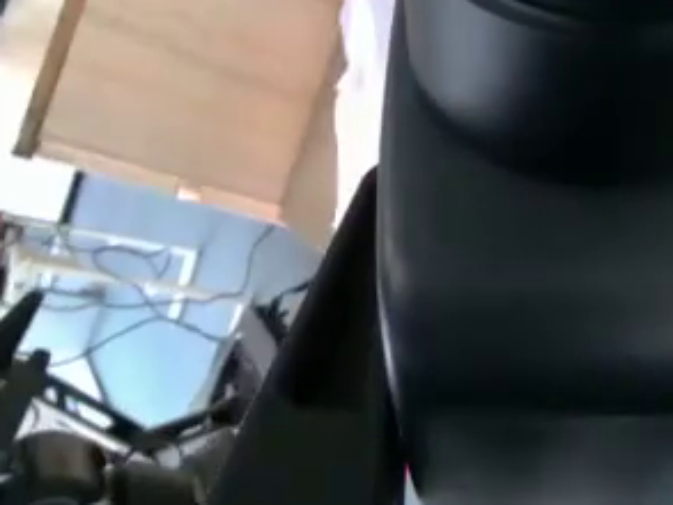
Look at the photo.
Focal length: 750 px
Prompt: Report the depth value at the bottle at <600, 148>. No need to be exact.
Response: 6 cm.

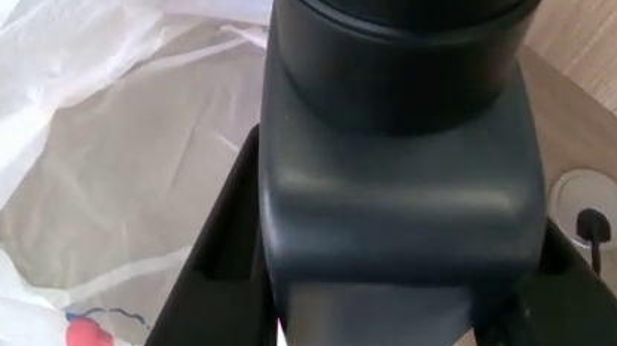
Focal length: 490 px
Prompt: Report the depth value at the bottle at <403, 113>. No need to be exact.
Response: 6 cm.

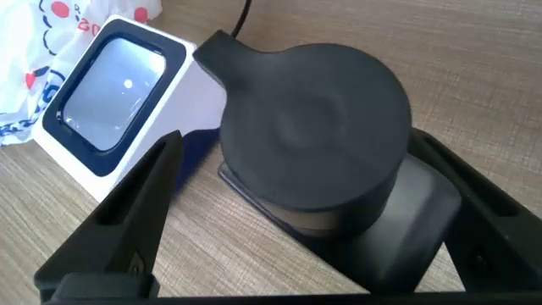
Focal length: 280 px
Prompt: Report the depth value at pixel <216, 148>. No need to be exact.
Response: 20 cm.

